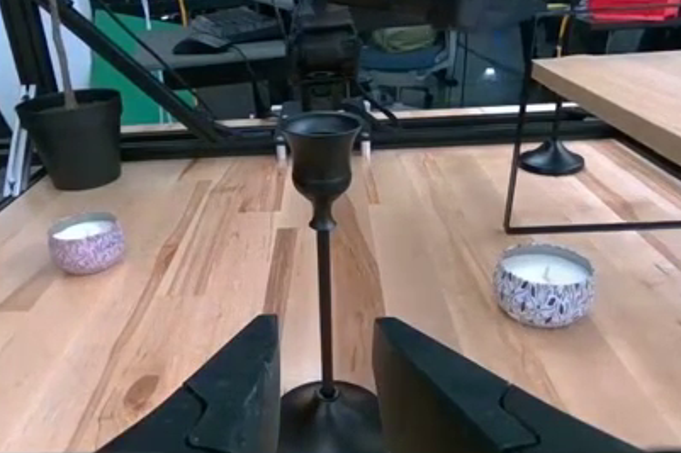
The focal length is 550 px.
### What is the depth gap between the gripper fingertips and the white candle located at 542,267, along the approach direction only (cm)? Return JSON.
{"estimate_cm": 25}

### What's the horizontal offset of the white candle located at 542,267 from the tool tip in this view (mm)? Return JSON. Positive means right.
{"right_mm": 164}

